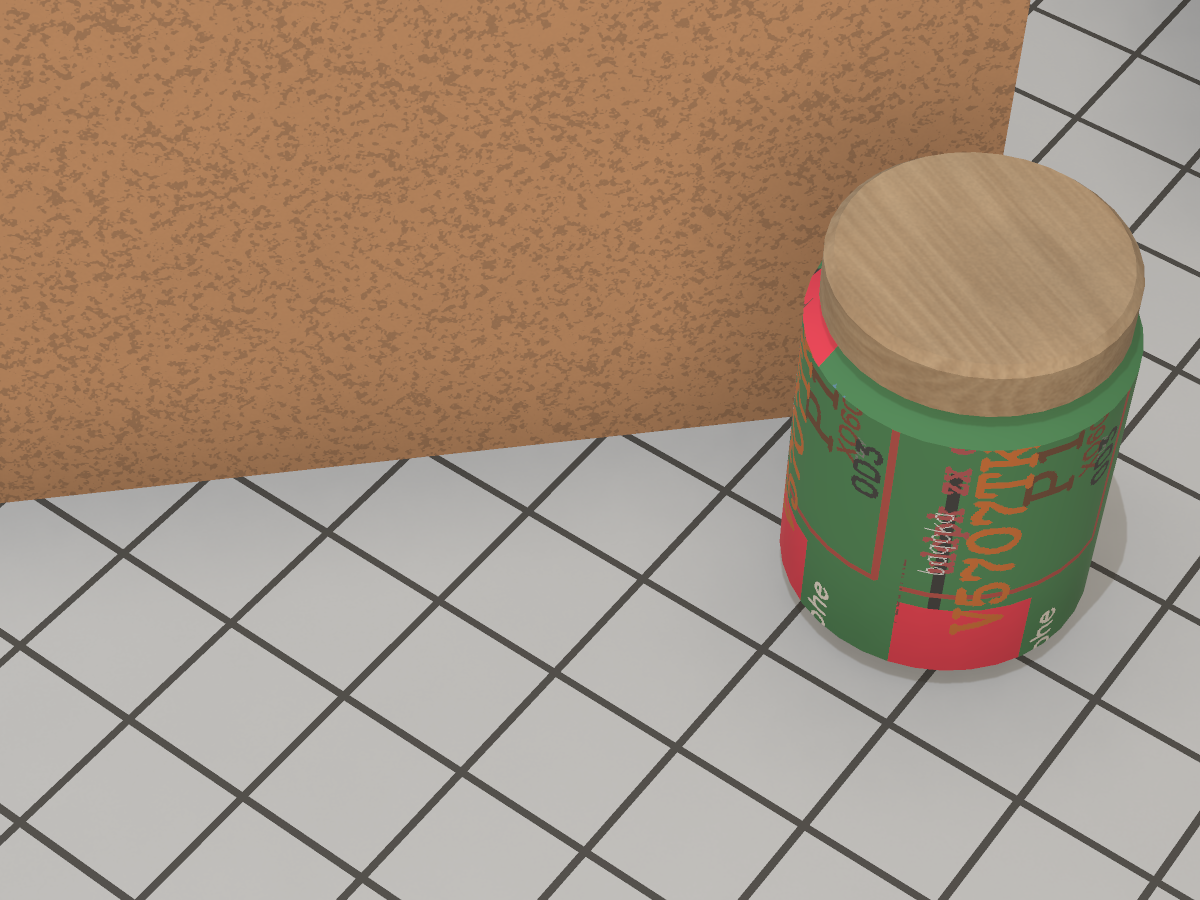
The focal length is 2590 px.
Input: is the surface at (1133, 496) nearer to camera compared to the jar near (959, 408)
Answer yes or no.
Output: No.
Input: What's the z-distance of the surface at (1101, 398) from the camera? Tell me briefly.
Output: Around 52.1 centimeters.
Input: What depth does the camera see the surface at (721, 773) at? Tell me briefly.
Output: About 55.8 centimeters.
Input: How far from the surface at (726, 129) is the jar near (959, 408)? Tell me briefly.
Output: Around 8.6 centimeters, point to point.
